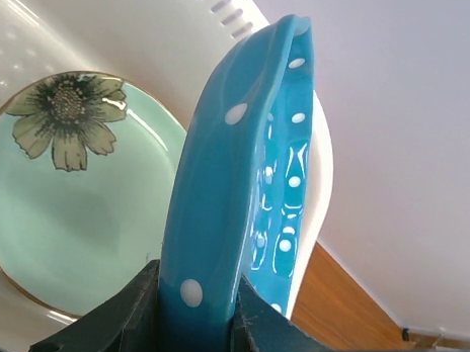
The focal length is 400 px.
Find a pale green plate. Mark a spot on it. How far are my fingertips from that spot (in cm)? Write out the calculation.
Where the fingertips would meet: at (195, 271), depth ≈ 14.8 cm
Pale green plate: at (76, 158), depth ≈ 31.6 cm
Forward = object depth − fingertip depth = 31.6 − 14.8 = 16.8 cm
Right of the fingertips ≈ -10.5 cm
Down from the fingertips ≈ -6.3 cm
Total distance = √(forward² + right² + down²) = √(16.8² + (-10.5)² + (-6.3)²) = 20.8 cm
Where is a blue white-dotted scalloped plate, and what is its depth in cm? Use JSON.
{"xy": [238, 192], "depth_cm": 9.9}
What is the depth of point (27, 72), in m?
0.316
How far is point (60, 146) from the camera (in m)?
0.307
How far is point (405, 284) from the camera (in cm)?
58.2
